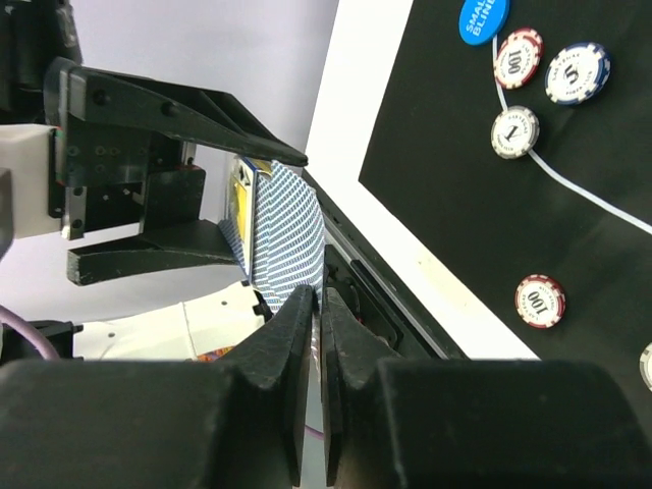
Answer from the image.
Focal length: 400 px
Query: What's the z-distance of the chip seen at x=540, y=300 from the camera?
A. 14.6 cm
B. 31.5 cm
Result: B.
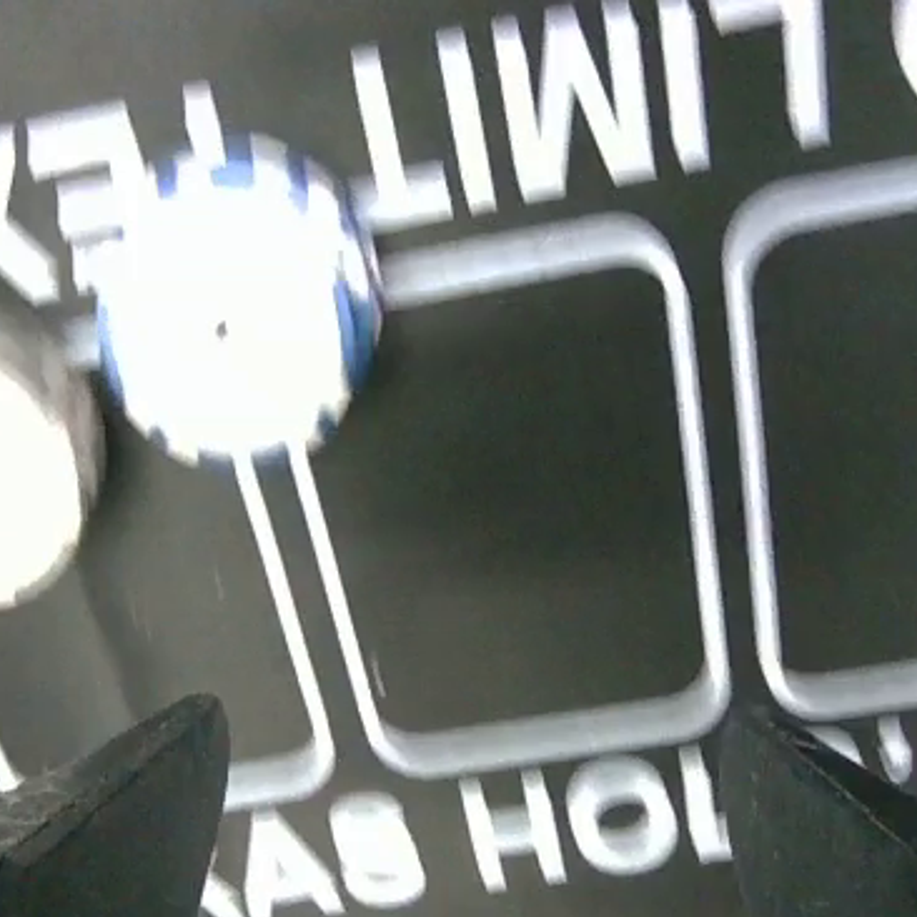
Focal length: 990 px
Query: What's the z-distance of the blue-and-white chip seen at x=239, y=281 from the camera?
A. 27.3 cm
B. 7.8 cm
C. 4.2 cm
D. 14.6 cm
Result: D.
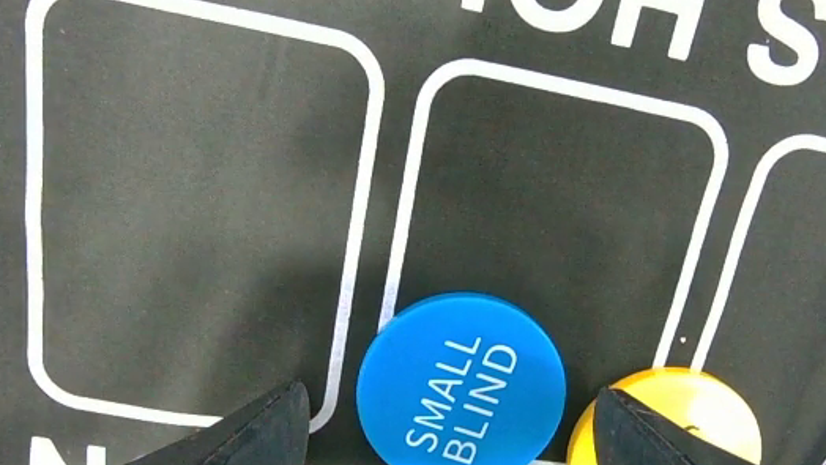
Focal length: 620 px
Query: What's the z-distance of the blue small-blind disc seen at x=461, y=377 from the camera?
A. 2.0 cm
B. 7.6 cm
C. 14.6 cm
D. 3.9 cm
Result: C.
